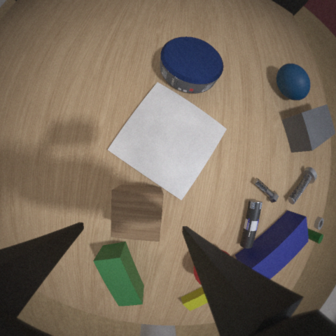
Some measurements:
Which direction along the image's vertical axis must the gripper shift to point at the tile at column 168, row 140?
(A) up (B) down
(A) up
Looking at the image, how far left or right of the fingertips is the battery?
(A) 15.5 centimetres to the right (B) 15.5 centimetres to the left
(A) 15.5 centimetres to the right
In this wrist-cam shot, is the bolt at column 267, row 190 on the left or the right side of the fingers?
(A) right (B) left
(A) right
